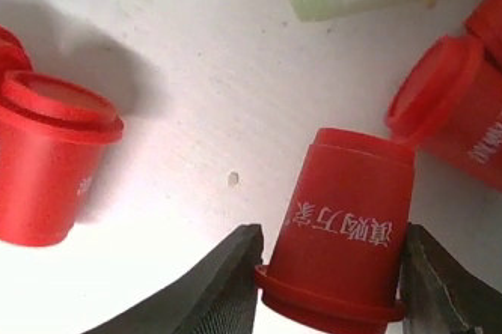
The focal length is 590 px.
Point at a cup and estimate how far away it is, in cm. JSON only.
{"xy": [332, 273], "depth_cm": 12.8}
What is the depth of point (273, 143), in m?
0.18
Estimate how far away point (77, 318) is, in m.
0.19
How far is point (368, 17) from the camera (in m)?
0.18
